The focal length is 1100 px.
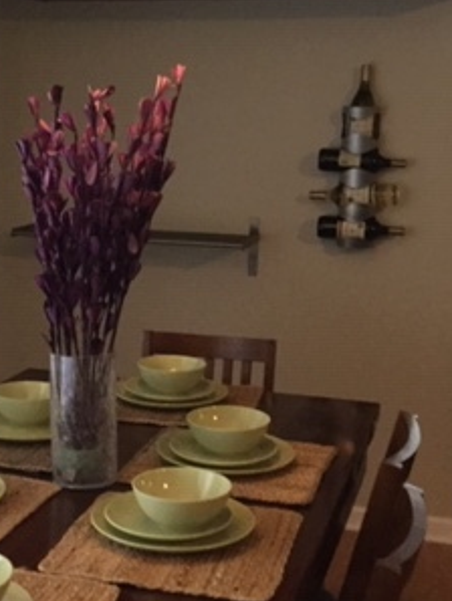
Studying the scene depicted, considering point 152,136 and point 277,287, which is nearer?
point 152,136

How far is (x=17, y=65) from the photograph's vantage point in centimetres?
391

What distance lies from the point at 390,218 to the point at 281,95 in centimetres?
55

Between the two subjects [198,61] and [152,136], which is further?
[198,61]

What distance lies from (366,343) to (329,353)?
0.43ft

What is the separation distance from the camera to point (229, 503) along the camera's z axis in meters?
1.85

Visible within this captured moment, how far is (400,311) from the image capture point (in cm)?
374

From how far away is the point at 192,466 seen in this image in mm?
2084

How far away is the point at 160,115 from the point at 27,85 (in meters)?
2.28

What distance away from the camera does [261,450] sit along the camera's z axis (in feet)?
7.09

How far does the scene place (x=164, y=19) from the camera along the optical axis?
3.77m

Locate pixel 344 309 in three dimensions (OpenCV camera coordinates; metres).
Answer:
(0.40, 0.03, 3.79)

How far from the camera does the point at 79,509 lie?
1.88 m

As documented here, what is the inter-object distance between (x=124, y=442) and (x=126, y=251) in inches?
22.2

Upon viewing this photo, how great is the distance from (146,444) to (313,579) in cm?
56

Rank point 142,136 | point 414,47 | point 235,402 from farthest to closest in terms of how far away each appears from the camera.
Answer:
point 414,47, point 235,402, point 142,136

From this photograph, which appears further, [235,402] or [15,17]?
[15,17]

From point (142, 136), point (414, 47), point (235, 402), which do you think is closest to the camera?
point (142, 136)

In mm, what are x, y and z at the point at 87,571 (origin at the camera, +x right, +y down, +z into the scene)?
(-205, 402, 1629)

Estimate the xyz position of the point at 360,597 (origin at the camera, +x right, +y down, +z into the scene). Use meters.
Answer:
(0.22, 0.50, 1.89)

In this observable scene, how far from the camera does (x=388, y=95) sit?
3.64 m

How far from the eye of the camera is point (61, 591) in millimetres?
1558

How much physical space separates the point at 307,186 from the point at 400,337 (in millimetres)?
597
